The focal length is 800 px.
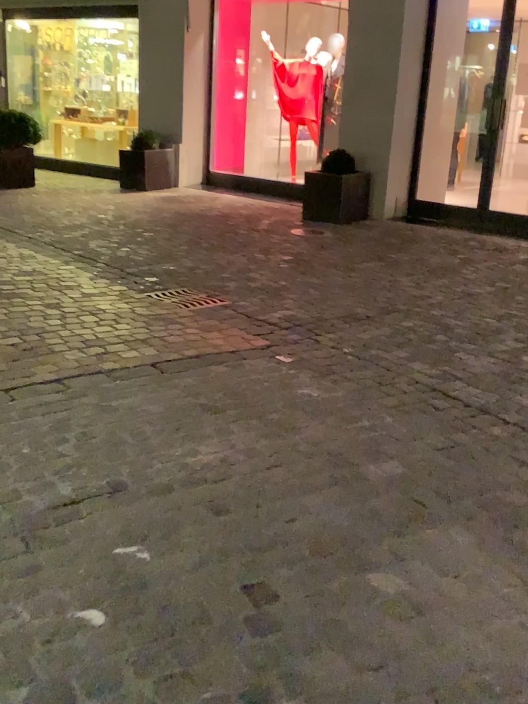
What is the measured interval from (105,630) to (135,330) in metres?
2.50

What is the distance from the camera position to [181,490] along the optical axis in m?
2.61

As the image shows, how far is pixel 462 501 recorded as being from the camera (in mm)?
2671

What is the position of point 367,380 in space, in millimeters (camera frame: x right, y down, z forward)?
(478, 129, 3753)

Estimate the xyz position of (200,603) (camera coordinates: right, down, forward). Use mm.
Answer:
(-160, 628, 2039)

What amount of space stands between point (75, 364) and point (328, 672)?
2.24 m

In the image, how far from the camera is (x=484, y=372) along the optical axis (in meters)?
3.97

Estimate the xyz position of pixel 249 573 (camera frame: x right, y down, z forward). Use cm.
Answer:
(-4, 59, 218)

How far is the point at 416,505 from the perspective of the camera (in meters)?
2.61

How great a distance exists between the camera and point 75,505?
2470 millimetres

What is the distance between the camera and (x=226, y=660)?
1.84 m

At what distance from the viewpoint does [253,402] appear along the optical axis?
3.38 m

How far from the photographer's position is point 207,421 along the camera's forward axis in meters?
3.15

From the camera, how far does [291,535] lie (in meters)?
2.38

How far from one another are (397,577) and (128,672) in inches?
30.8
